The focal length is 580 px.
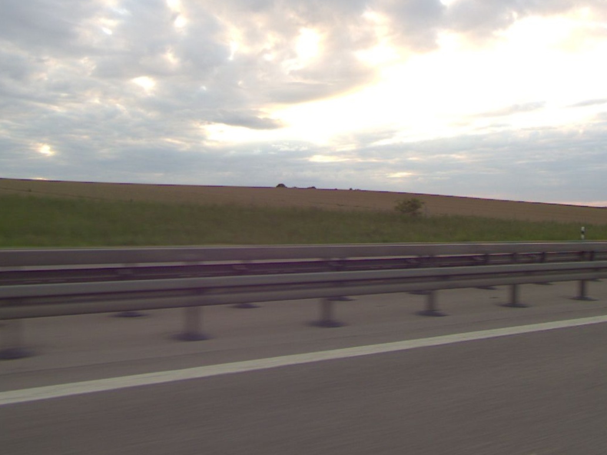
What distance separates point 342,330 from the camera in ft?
24.8

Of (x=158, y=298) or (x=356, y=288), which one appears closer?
(x=158, y=298)

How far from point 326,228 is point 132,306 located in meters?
25.8

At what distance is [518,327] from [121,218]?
23.2 meters

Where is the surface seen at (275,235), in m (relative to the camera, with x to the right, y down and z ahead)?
(-1.45, 0.39, 29.56)

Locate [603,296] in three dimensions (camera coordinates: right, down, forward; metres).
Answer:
(5.86, 1.29, 11.61)

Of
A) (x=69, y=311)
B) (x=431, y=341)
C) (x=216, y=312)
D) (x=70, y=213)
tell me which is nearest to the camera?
(x=69, y=311)

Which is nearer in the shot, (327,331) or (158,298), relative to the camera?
(158,298)

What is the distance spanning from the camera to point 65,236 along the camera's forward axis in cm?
2335

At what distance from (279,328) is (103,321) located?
2559 millimetres

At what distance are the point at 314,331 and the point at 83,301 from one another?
293 centimetres

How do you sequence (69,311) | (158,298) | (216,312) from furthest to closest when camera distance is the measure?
(216,312) → (158,298) → (69,311)

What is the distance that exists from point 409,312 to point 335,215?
94.9ft

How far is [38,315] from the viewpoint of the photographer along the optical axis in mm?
5716

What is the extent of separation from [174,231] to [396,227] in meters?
13.4

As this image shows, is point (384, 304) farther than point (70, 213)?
No

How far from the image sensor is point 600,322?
8278mm

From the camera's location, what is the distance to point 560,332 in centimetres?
755

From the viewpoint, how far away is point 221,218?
1239 inches

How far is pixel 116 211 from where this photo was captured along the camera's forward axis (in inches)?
1157

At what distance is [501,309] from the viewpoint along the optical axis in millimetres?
9583

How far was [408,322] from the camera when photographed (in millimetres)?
8196

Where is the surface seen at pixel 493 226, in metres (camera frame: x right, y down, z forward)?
(12.75, -0.11, 39.54)
